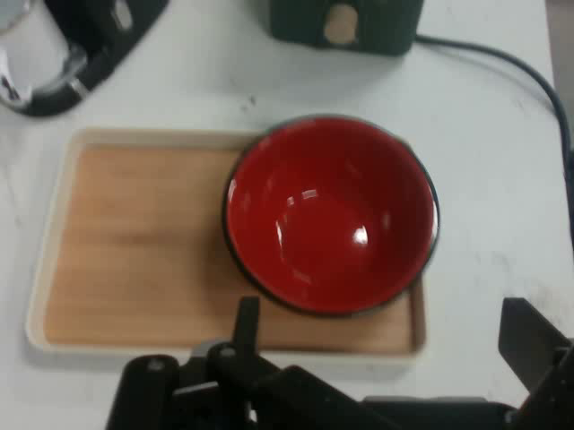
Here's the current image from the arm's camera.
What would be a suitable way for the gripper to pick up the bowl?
Grasp it gently by the rim.
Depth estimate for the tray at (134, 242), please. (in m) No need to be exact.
About 0.44 m
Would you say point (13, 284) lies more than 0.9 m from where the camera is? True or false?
False
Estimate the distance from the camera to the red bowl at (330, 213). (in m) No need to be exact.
About 0.44 m
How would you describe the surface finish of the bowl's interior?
The interior of the bowl is smooth and glossy, with bright reflections of light.
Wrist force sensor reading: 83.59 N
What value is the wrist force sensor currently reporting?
83.59 N
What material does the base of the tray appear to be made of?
The base of the tray appears to be made of wood.
